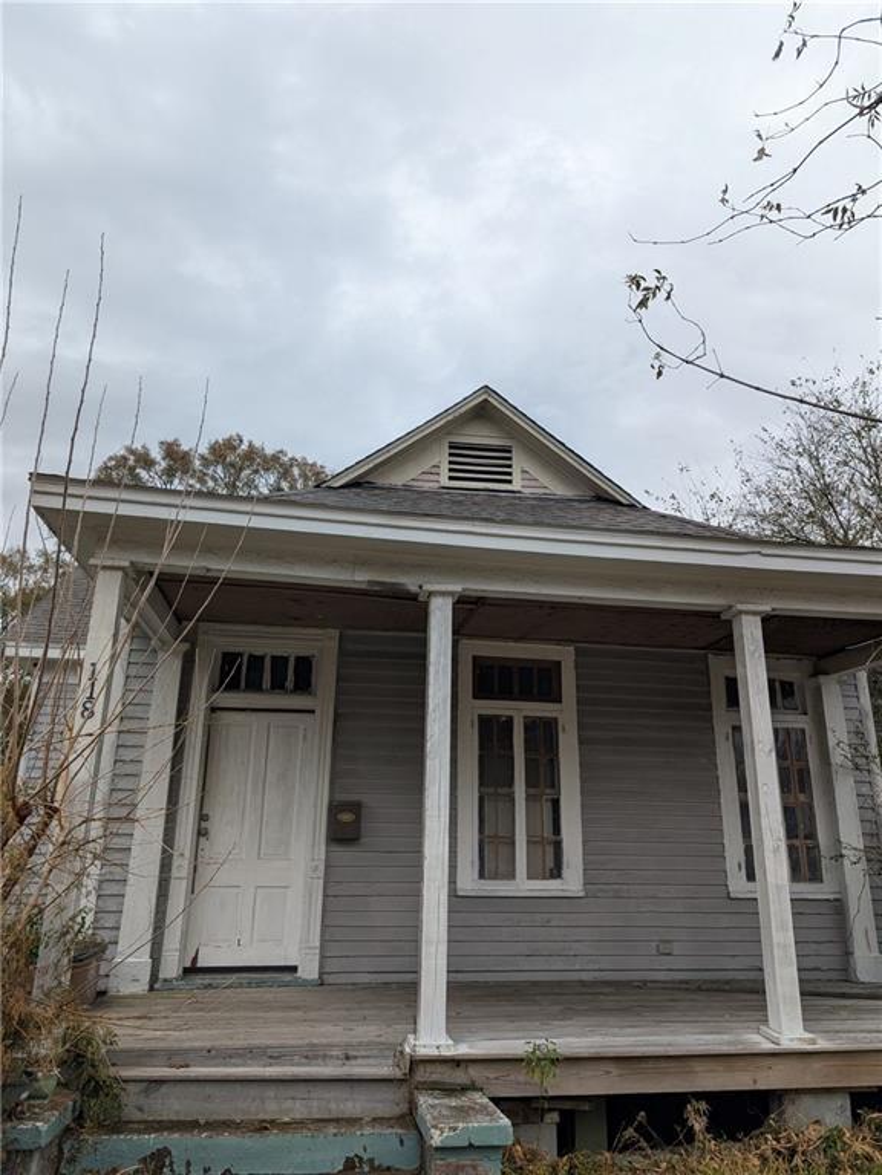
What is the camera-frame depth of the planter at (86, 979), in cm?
413.3
